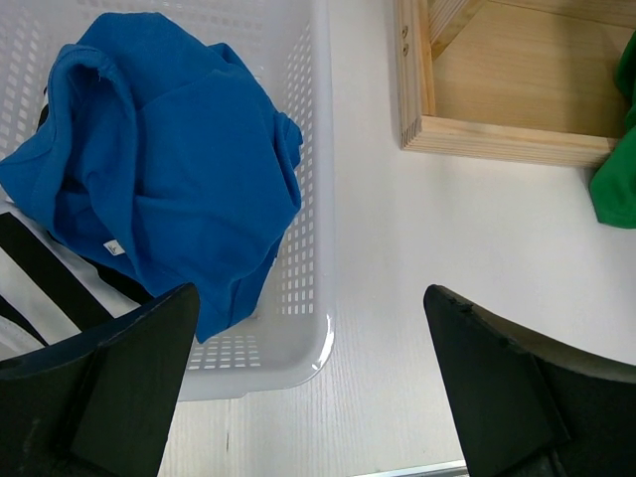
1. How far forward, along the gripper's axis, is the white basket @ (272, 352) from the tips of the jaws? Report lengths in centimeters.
4.4 cm
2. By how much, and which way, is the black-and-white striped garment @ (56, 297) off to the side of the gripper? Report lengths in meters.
left by 0.173 m
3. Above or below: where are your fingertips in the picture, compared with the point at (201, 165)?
below
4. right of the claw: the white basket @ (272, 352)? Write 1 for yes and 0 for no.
0
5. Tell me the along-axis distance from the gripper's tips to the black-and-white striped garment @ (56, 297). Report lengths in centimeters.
5.3 cm
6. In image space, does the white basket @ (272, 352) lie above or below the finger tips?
below
